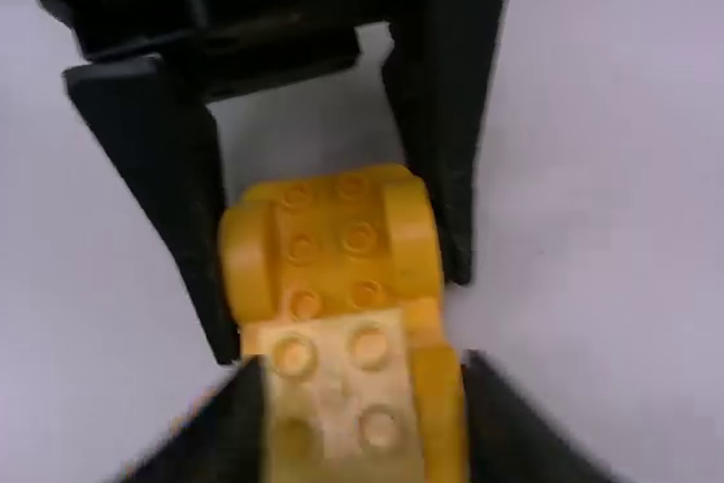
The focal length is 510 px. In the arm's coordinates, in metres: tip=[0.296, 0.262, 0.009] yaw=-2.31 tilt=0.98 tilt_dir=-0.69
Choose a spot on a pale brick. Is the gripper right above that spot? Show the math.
Pale brick: pixel (343, 397)
Where the gripper would land: (370, 388)
Offset right in the picture ≈ -0.006 m
Offset up in the picture ≈ -0.002 m
Picture right, in the arm's axes = (cos(yaw), sin(yaw)) = (cos(-2.31), sin(-2.31)) = (-0.674, -0.739)
Picture up, in the arm's axes = (-sin(yaw), cos(yaw)) = (0.739, -0.674)
Move = offset right · picture right + offset up · picture up = -0.006 · (-0.674, -0.739) + (-0.002) · (0.739, -0.674) = (0.003, 0.006) m
Goal = tip + move = (0.296, 0.262) + (0.003, 0.006) = (0.299, 0.268) m
Length of the move = √(0.003² + 0.006²) = 0.007 m
Lined up (within 0.02 m)? 0.007 < 0.02, so yes
